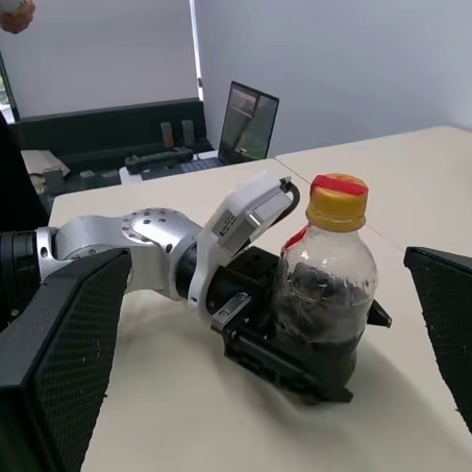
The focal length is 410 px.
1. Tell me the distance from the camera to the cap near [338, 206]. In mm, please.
about 214 millimetres
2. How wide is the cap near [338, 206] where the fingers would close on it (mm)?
about 29 millimetres
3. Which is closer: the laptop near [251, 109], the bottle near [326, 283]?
the bottle
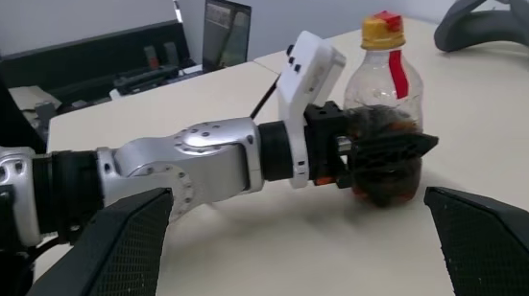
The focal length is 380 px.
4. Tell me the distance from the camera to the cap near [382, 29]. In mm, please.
about 280 millimetres
